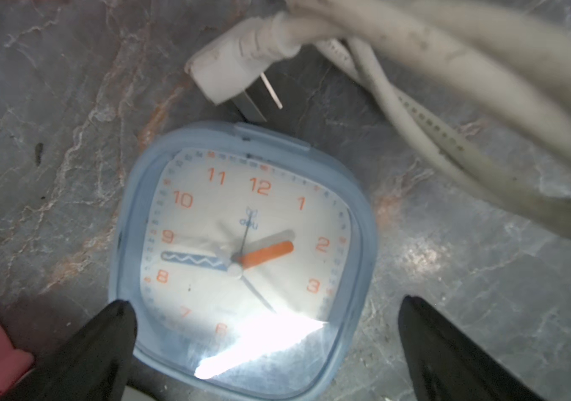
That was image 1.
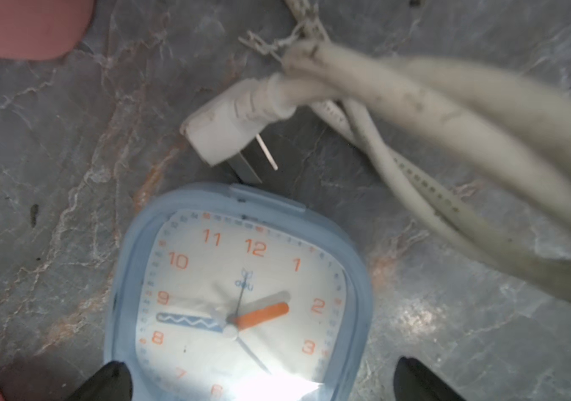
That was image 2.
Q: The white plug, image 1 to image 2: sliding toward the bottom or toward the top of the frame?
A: Toward the bottom.
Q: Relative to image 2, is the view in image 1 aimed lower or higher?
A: Lower.
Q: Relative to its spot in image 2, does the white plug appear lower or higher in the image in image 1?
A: Higher.
